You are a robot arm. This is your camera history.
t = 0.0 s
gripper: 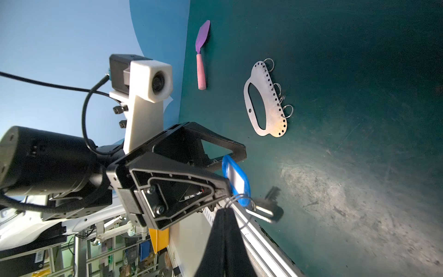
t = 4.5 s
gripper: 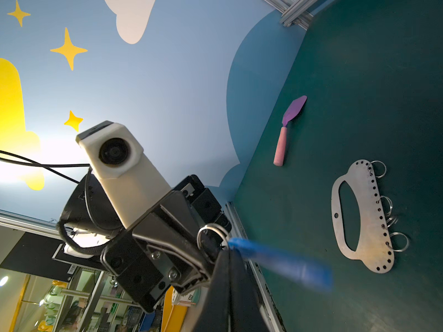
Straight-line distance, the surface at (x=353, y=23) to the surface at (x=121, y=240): 60.3 cm.
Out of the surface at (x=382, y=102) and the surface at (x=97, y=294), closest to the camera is the surface at (x=382, y=102).
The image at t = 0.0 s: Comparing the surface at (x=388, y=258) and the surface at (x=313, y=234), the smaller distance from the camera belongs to the surface at (x=388, y=258).
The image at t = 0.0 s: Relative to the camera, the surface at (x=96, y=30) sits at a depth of 51.0 cm.
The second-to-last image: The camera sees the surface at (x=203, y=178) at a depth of 12.2 cm.
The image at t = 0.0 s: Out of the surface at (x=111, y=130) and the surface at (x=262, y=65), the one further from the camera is the surface at (x=111, y=130).
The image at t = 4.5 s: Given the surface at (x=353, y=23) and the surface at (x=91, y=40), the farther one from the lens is the surface at (x=91, y=40).
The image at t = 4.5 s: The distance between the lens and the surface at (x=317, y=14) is 58.2 cm.
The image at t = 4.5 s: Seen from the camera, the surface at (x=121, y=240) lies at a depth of 14.4 cm.
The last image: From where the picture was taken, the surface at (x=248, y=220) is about 59.0 cm away.
